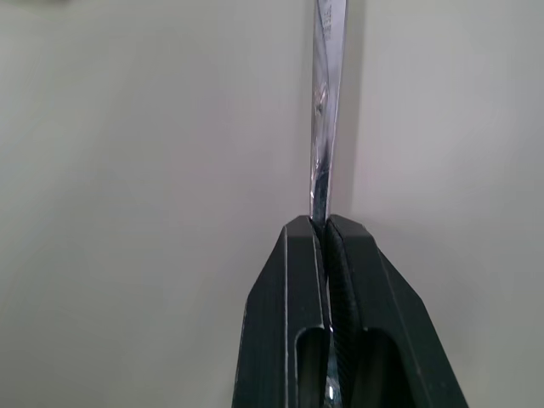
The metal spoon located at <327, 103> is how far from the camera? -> 10.6 centimeters.
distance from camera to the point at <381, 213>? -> Roughly 10.1 centimeters.
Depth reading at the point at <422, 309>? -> It's about 6.3 centimeters away.
